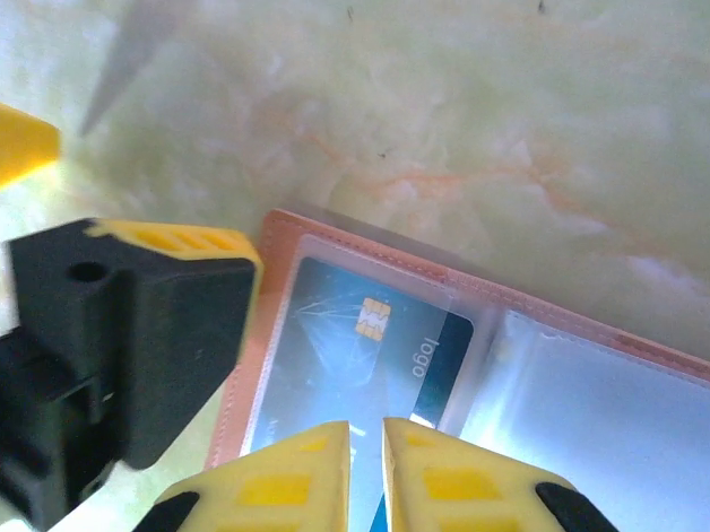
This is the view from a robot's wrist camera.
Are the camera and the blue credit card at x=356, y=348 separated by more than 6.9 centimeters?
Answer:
Yes.
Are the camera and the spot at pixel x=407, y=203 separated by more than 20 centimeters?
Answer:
No.
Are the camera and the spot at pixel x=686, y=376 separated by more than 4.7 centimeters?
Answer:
Yes.
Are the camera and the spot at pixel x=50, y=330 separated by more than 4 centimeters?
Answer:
Yes.
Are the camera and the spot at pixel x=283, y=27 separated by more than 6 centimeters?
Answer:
Yes.
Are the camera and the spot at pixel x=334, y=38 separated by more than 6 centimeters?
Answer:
Yes.
